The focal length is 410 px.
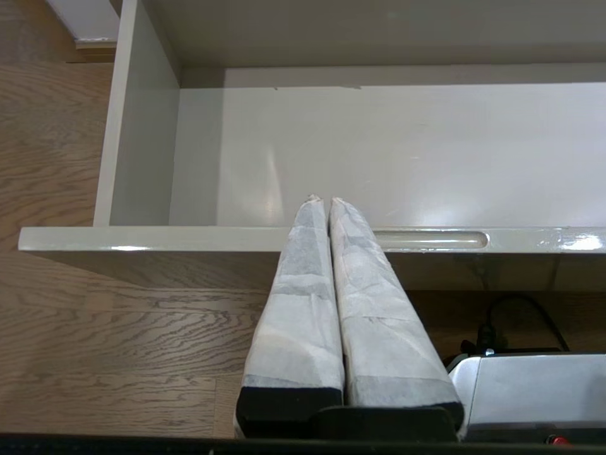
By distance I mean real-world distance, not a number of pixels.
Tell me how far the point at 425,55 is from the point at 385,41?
0.07m

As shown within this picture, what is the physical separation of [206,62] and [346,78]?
194 mm

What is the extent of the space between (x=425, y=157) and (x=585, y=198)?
0.653ft

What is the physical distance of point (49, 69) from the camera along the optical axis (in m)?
1.06

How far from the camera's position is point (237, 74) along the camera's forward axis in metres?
0.57

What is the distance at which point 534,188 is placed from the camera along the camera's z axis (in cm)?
51.9

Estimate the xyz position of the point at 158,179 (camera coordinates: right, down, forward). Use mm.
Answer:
(-169, -56, 477)

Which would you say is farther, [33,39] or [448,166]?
[33,39]

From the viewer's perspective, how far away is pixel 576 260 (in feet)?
1.01

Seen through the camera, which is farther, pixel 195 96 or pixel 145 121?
pixel 195 96

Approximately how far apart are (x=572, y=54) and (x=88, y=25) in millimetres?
995

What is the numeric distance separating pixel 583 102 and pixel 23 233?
2.146ft

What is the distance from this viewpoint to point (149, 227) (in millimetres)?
299

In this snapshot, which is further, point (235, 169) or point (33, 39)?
point (33, 39)

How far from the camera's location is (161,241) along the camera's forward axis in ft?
0.97

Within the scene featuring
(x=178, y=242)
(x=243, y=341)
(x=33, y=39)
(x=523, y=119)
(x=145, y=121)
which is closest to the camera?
(x=178, y=242)

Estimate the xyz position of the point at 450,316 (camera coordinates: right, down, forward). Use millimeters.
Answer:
(307, 185, 860)

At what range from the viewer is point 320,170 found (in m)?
0.53

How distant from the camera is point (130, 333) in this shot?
0.86 m

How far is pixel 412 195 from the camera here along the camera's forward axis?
51.8 cm

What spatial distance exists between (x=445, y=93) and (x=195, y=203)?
14.25 inches

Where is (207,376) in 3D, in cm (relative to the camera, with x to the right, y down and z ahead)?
(-19.5, 30.6, 83.3)

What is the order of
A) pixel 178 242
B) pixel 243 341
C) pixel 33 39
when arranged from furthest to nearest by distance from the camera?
pixel 33 39
pixel 243 341
pixel 178 242
